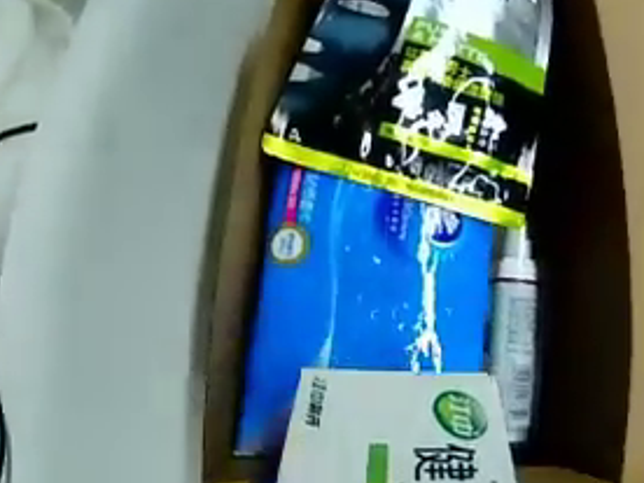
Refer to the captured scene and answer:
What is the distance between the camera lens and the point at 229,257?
0.178 m

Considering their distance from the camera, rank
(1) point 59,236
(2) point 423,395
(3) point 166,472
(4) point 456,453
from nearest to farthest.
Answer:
1. (4) point 456,453
2. (2) point 423,395
3. (3) point 166,472
4. (1) point 59,236

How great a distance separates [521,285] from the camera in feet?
0.716

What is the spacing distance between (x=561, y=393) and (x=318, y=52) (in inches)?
7.49

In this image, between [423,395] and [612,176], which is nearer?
[423,395]

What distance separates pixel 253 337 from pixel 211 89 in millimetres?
170

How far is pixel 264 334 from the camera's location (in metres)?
0.185

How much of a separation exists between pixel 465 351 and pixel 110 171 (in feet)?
0.722

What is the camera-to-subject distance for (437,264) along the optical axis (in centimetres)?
19.1

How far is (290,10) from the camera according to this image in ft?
0.724

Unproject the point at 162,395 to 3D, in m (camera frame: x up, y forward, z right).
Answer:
(-0.078, 0.237, -0.084)

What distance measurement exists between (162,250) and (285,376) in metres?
0.118

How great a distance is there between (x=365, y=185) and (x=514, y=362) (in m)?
0.105

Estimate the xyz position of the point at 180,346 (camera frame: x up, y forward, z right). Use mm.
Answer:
(-53, 244, -74)

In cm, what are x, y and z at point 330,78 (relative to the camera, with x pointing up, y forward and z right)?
(7.2, 20.9, 0.3)

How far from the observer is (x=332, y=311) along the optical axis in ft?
0.608

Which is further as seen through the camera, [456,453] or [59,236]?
[59,236]

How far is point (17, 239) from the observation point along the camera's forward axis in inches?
10.28

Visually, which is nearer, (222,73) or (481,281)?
(481,281)

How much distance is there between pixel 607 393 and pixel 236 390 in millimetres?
144

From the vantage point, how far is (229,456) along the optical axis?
17.0cm

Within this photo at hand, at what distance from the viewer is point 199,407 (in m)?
0.236

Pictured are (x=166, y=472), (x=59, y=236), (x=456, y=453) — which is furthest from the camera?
(x=59, y=236)
